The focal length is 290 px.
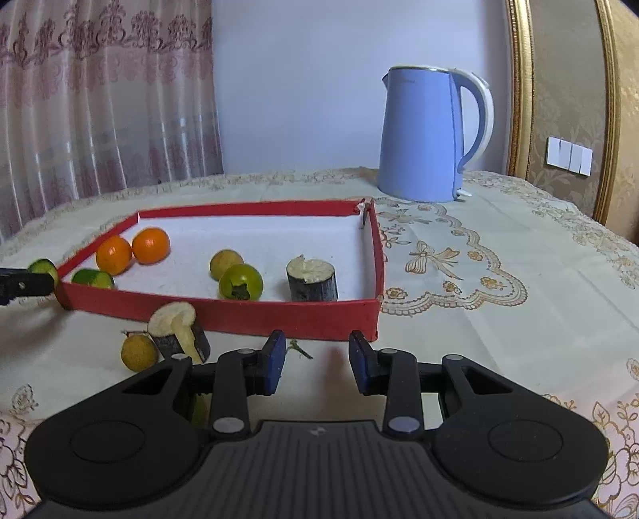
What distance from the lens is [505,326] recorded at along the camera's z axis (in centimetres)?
19.8

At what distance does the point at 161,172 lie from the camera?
1117 mm

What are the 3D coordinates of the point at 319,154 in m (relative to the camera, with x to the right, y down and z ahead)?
(0.011, -0.451, 1.158)

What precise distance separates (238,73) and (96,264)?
117.6 centimetres

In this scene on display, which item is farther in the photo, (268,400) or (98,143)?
(98,143)

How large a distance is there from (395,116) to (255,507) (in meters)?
0.514

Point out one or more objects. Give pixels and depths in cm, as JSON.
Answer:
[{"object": "embroidered cream tablecloth", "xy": [479, 311], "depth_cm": 21.7}, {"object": "pale blue kettle", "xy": [429, 135], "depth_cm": 42.0}]

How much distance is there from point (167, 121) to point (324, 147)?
0.695 meters

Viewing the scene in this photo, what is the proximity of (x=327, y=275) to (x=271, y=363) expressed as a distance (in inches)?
4.78

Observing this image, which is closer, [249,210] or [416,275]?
[416,275]

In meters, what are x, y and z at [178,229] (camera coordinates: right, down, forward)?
(-0.185, -0.048, 0.369)

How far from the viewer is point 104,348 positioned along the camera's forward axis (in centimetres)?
18.4

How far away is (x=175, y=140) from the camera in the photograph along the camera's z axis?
113.1 centimetres

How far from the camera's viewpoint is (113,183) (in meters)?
0.904

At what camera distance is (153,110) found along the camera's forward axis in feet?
3.197

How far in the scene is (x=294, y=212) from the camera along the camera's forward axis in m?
0.352

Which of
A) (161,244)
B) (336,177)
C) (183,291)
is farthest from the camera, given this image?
(336,177)

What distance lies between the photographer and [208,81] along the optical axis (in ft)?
3.742
